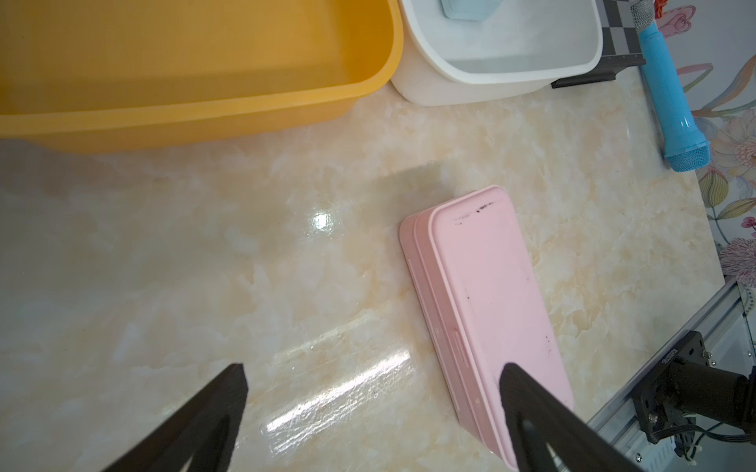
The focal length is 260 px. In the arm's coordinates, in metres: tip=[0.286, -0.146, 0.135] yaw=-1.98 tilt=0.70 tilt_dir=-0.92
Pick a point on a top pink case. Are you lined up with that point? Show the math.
Top pink case: at (463, 244)
Spot straight below the gripper: (315, 317)
Offset right in the image ≈ 0.098 m
Offset up in the image ≈ 0.052 m
Image right, in the arm's axes = (cos(yaw), sin(yaw)) = (cos(-1.98), sin(-1.98)) = (-0.398, -0.917)
Image up, in the arm's axes = (-sin(yaw), cos(yaw)) = (0.917, -0.398)
Move = offset right * image right + offset up * image up = 0.098 * (-0.398, -0.917) + 0.052 * (0.917, -0.398) = (0.009, -0.111) m
New position = tip + move = (0.286, -0.146) + (0.009, -0.111) = (0.295, -0.257) m
Distance to move = sqrt(0.009^2 + (-0.111)^2) = 0.111 m
Lined up (within 0.02 m)? 0.111 >= 0.02, so no
